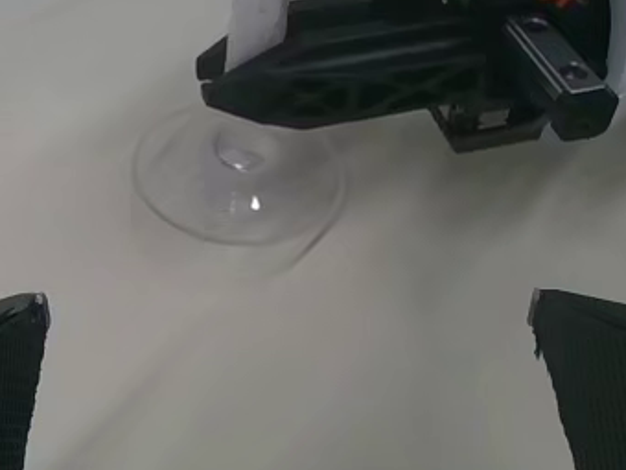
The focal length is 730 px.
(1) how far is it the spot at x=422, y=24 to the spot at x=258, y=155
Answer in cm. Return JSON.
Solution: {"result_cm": 9.6}
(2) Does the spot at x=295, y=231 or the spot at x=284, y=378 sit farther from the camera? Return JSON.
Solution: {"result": "spot at x=295, y=231"}
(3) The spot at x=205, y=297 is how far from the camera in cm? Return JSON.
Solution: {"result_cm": 23.4}
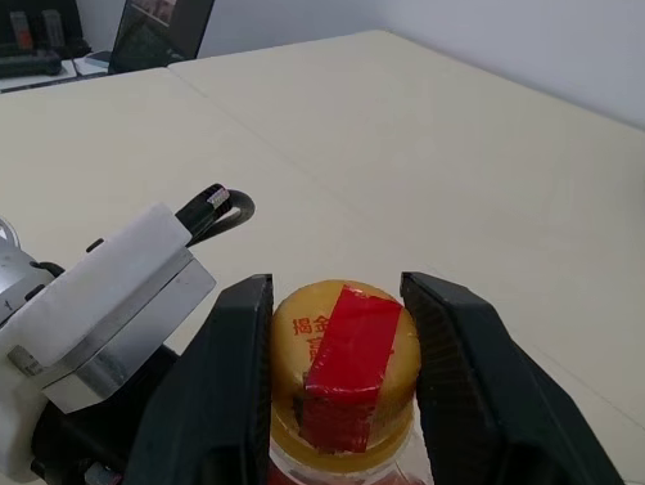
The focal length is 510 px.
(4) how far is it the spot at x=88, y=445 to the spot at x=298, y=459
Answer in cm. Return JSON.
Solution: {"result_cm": 9.1}
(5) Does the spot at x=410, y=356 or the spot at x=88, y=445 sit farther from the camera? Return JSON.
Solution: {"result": "spot at x=88, y=445"}
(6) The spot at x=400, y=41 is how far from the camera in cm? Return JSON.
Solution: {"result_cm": 82.9}
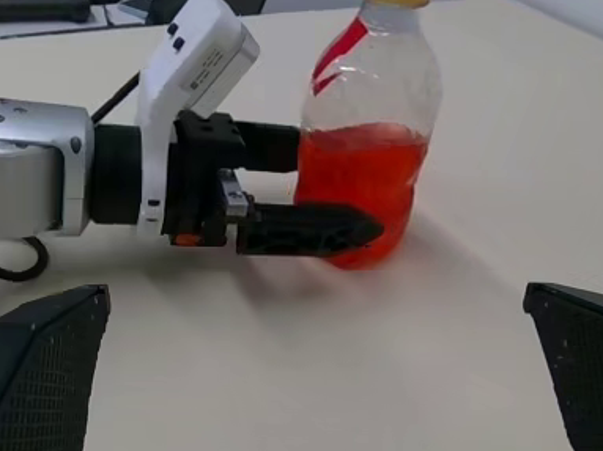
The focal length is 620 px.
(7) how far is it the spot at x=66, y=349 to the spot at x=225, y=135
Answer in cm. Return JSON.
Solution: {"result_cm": 22.0}
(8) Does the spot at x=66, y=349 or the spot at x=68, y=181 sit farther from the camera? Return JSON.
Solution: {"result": "spot at x=68, y=181"}
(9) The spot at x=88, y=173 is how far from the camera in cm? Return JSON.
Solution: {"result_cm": 27.8}
